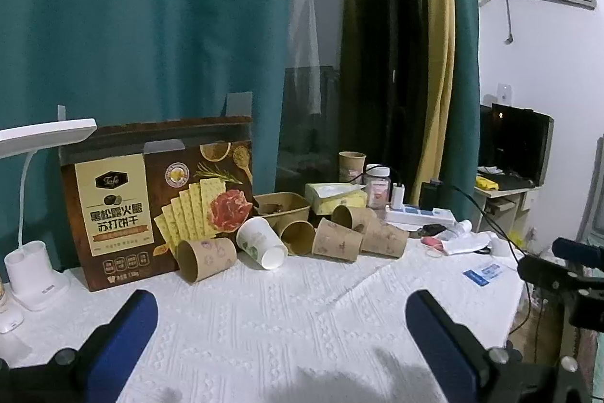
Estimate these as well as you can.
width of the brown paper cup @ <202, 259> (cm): 6
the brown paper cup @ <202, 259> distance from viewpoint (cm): 46
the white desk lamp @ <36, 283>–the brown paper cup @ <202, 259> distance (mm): 307
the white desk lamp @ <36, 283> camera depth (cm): 36
